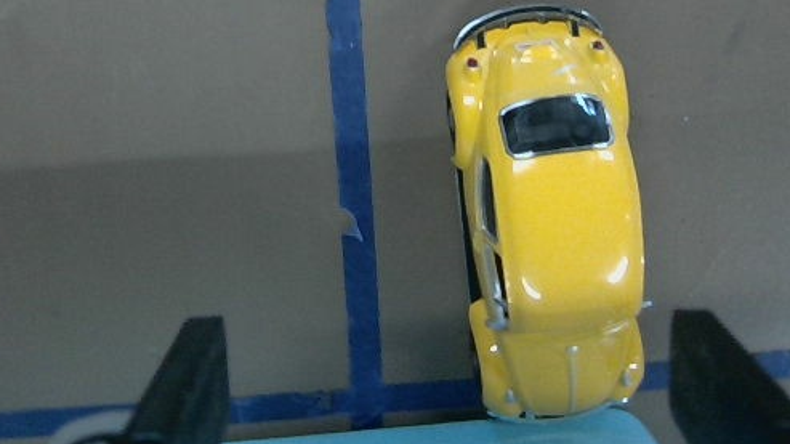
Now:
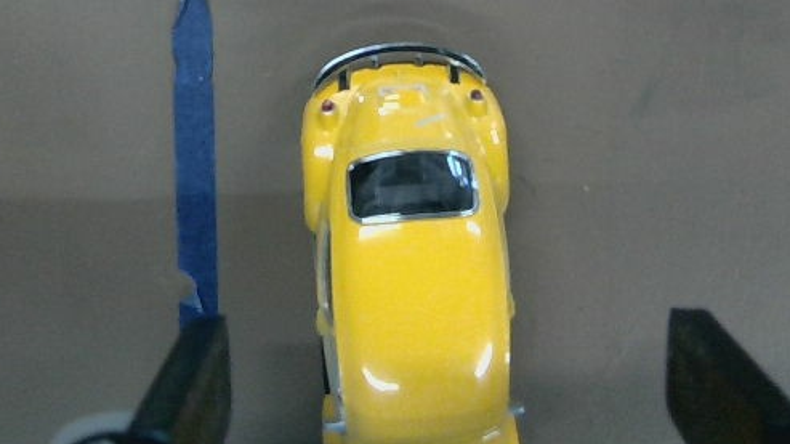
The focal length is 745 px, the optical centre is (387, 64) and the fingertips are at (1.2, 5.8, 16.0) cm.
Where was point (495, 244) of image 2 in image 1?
[628, 169]
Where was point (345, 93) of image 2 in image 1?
[483, 51]
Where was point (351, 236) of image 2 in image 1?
[508, 169]
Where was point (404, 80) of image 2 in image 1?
[535, 37]
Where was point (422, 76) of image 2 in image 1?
[549, 32]
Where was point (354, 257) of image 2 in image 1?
[512, 186]
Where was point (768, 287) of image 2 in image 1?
out of view
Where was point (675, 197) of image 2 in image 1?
[762, 123]
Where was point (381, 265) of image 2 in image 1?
[534, 191]
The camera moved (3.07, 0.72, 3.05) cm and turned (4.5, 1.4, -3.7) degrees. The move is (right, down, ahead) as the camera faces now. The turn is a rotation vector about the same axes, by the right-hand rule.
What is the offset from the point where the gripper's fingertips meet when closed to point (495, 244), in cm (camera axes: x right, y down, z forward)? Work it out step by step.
In image 1: (628, 169)
Lens distortion: small
Corrected for the turn = (628, 169) rotated by (-4.5, -1.4, 3.7) degrees = (602, 243)
Parallax in x = 602 - 495 = 107 px
Pixels from centre = 602 - 387 = 215 px
Depth = (focal length * move right - pixels from centre * move ahead) / parallax = (745 * 3.07 - 215 * 3.05) / 107 = (2287.15 - 655.75) / 107 = 1631.4 / 107 = 15.2 cm
Right of the camera = (x - centre x) * depth / focal length = (495 - 387) * 15.2 / 745 = 2.2 cm
Down from the camera = (y - centre y) * depth / focal length = (244 - 64) * 15.2 / 745 = 3.7 cm
From the fingertips = (right, down, depth) - fingertips = (2.2, 3.7, 15.2) - (1.2, 5.8, 16.0) = (1.0, -2.1, -0.8) cm
Between the fingers? no
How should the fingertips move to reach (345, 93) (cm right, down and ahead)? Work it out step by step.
In image 1: (483, 51)
Lens distortion: small
Corrected for the turn = (483, 51) rotated by (-4.5, -1.4, 3.7) degrees = (463, 115)
Parallax in x = 463 - 345 = 118 px
Pixels from centre = 463 - 387 = 76 px
Depth = (focal length * move right - pixels from centre * move ahead) / parallax = (745 * 3.07 - 76 * 3.05) / 118 = (2287.15 - 231.8) / 118 = 2055.35 / 118 = 17.4 cm
Right of the camera = (x - centre x) * depth / focal length = (345 - 387) * 17.4 / 745 = -1.0 cm
Down from the camera = (y - centre y) * depth / focal length = (93 - 64) * 17.4 / 745 = 0.7 cm
From the fingertips = (right, down, depth) - fingertips = (-1.0, 0.7, 17.4) - (1.2, 5.8, 16.0) = (-2.2, -5.1, 1.4) cm
Between the fingers? no
